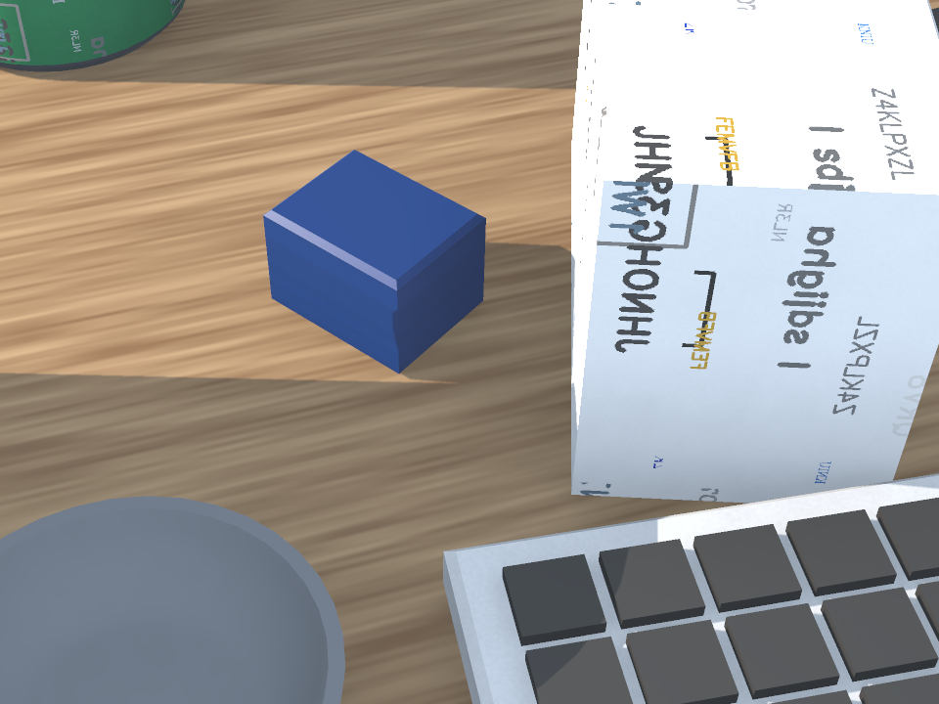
<question>The block seen at <376, 259> — depth? (Unit: centimetres) Round it.</question>
<answer>33 centimeters</answer>
<question>How far apart are the block seen at <376, 259> and the spot at pixel <936, 7> in real space, point to point? (Unit: centimetres) Round it.</question>
<answer>22 centimeters</answer>
<question>Give me the depth of the spot at pixel <936, 7>. (Unit: centimetres) Round it.</question>
<answer>46 centimeters</answer>
<question>Of the two, the spot at pixel <607, 585> and the spot at pixel <331, 139>, which one is farther back?</question>
<answer>The spot at pixel <331, 139></answer>
<question>how far apart the spot at pixel <725, 576> and the spot at pixel <607, 585>
(Unit: centimetres) Round it.</question>
<answer>2 centimeters</answer>
<question>Give me the range from the camera to the spot at pixel <725, 576>. (Unit: centimetres) Round it.</question>
<answer>29 centimeters</answer>
